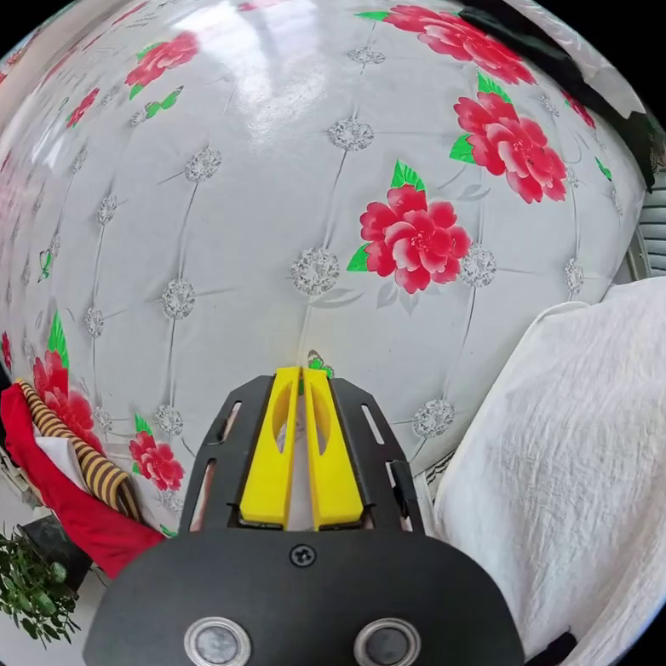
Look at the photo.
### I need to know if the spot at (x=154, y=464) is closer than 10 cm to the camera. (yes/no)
No

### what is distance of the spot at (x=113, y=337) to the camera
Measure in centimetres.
I'd estimate 17.6 cm.

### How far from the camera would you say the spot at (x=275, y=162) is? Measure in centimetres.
About 16.0 cm.

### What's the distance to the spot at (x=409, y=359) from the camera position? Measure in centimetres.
I'd estimate 17.4 cm.

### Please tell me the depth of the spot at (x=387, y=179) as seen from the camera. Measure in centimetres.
I'd estimate 16.2 cm.

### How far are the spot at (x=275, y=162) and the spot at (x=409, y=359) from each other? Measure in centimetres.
~18.2 cm

